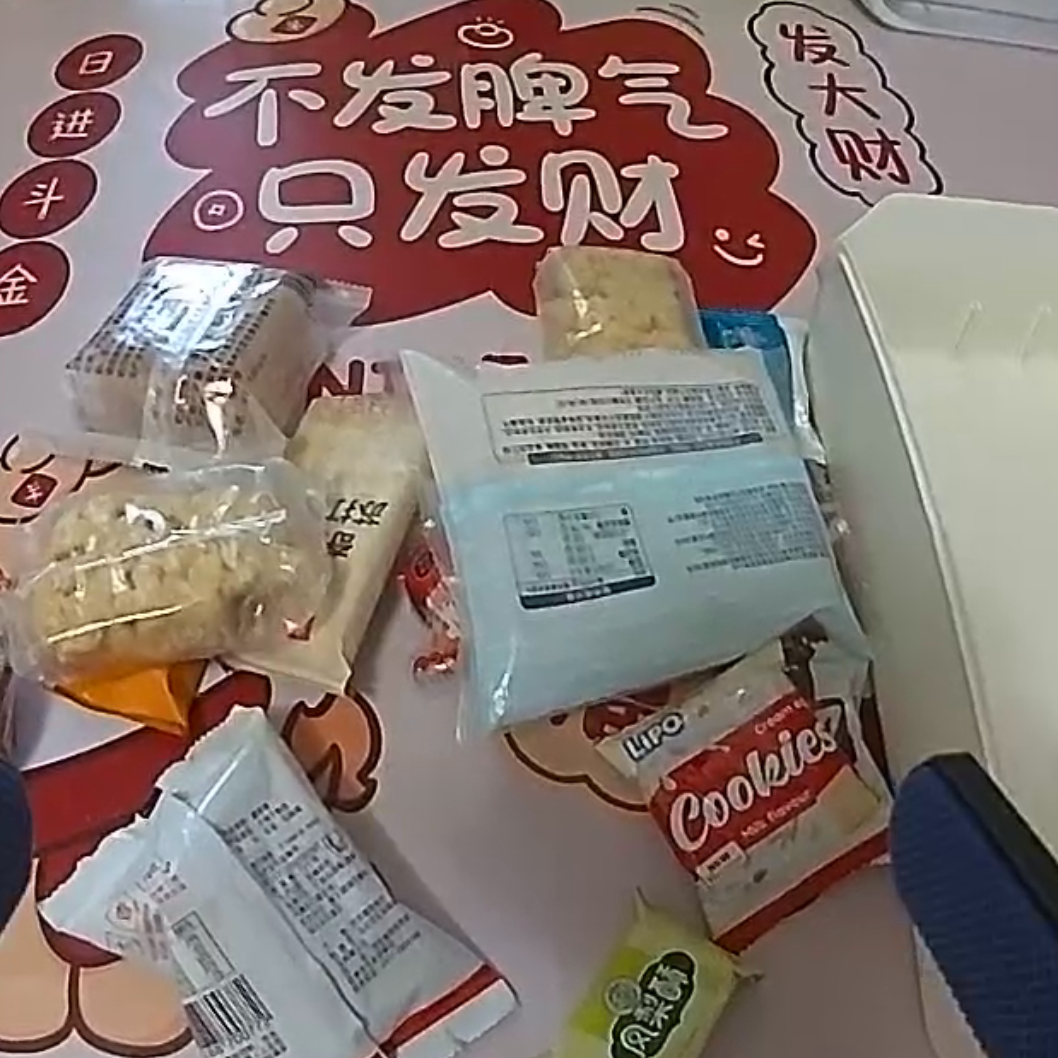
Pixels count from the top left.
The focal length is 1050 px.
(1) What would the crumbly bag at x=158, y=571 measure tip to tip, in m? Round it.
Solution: 0.10
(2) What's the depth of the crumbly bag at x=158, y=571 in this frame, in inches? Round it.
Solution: 13
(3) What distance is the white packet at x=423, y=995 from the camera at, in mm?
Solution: 278
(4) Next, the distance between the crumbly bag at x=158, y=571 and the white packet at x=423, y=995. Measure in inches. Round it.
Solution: 6
